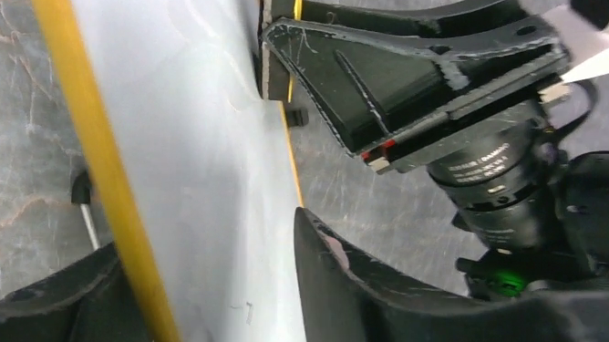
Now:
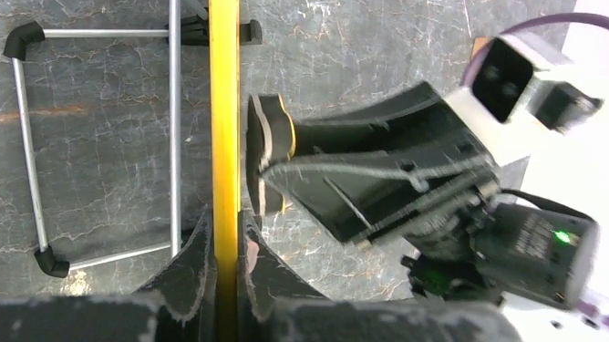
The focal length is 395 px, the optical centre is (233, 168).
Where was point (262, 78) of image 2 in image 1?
[322, 192]
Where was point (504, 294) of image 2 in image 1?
out of view
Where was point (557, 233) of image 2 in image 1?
out of view
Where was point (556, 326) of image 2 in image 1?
out of view
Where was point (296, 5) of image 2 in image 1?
hidden
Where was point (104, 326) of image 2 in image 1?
on the gripper
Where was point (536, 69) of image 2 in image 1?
out of view
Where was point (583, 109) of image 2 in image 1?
out of view
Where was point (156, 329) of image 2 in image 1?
on the gripper
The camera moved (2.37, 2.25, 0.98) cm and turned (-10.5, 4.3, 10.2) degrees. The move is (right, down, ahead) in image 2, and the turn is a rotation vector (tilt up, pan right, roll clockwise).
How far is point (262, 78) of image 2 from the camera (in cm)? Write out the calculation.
In image 1: (322, 192)
Lens distortion: small
With the camera's turn undone = (322, 192) rotated by (10.5, -4.3, -10.2) degrees = (288, 106)
Disparity in y = 106 − 78 = 28 px
Pixels from centre = 106 − 168 = -62 px
Depth = (focal length × move down − pixels from centre × move ahead) / disparity = (395 × 2.25 − (-62) × 0.98) / 28 = (888.75 − (-60.76)) / 28 = 949.51 / 28 = 33.9 cm
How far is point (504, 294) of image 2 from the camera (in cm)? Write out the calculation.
In image 1: out of view, so can't triangulate
Estimated depth ≈ 29.7 cm
